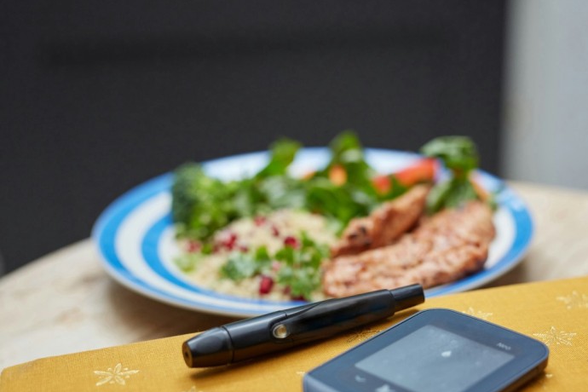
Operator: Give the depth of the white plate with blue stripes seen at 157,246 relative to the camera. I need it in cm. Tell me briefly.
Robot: I'd say 61.9 centimetres.
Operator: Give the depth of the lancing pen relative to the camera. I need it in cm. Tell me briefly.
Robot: I'd say 41.8 centimetres.
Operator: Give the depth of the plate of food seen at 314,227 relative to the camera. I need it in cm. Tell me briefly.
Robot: I'd say 64.0 centimetres.
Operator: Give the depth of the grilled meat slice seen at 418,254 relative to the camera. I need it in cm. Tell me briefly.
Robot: I'd say 56.7 centimetres.
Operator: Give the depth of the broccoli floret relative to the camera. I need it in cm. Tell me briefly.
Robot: I'd say 64.5 centimetres.
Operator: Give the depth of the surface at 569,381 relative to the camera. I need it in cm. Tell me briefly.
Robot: I'd say 39.5 centimetres.
